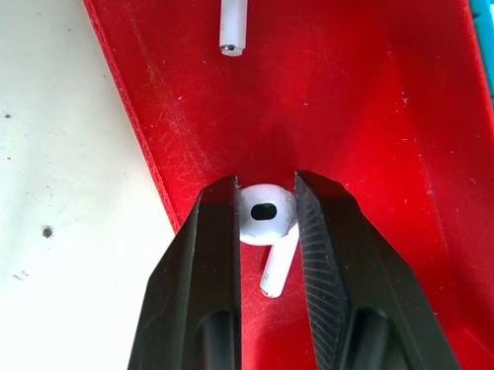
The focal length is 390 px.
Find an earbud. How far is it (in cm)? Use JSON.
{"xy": [267, 205], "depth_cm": 9.8}
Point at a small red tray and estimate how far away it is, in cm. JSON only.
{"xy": [357, 87], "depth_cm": 11.4}
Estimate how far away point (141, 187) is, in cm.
11.9
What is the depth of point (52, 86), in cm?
11.1
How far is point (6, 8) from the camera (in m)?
0.11
